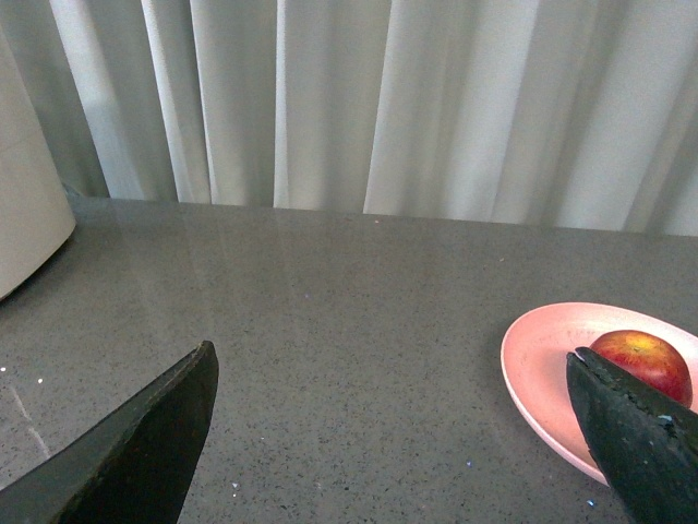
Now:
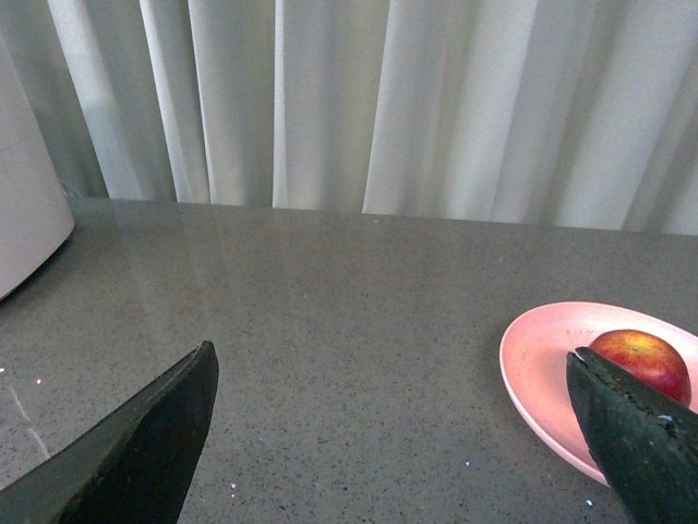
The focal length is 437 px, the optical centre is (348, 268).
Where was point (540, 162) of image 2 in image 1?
[541, 163]
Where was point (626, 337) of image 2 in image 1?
[627, 338]
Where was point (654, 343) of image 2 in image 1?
[656, 343]
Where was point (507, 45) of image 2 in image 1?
[509, 46]
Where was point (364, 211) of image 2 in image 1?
[365, 211]
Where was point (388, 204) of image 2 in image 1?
[389, 205]
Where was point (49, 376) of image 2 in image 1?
[51, 375]
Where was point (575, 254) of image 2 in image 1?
[575, 255]
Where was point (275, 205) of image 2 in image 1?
[276, 205]
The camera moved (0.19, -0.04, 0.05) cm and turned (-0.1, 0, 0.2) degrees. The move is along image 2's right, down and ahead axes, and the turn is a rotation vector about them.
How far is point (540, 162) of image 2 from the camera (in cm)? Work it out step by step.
Same point in image 1: (541, 163)
Lens distortion: small
Without the rotation = (541, 163) rotated by (0.1, 0, -0.2) degrees = (541, 162)
Disparity in x = 541 - 540 = 1 px, too small to triangulate
Estimated depth ~ 65.2 cm
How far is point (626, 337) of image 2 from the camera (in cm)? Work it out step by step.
Same point in image 1: (627, 338)
Lens distortion: small
Without the rotation = (627, 338) rotated by (0.1, 0, -0.2) degrees = (627, 336)
Disparity in x = 627 - 626 = 1 px, too small to triangulate
Estimated depth ~ 36.3 cm
